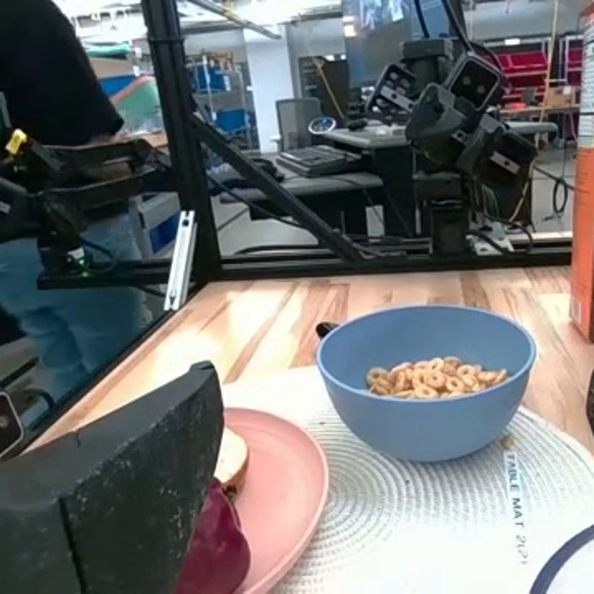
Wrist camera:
[request] Which side edge of the image is the bowl @ [416, 429] close to, right or left?
[1] left
[2] right
[reply] [2]
[request] For the shortest reach from an image edge to the bowl @ [416, 429], should the arm enter from the left or right edge?
[1] left
[2] right
[reply] [2]
